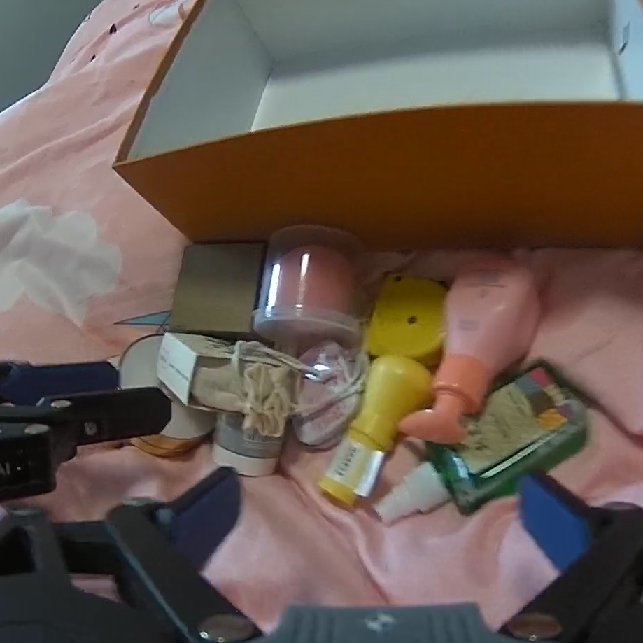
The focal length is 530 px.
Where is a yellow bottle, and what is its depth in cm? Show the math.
Position in the image: (398, 384)
Opposite edges: (346, 504), (410, 359)
Apparent span = √((410 - 346)² + (504 - 359)²) = 158 px
True span ≈ 8.3 cm
Depth = focal length · true span / apparent span = 530 · 8.3 / 158 = 27.8 cm
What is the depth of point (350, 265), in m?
0.298
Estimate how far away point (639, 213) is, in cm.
24.3
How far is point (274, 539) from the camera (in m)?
0.242
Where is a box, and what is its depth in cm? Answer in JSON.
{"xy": [476, 78], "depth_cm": 35.0}
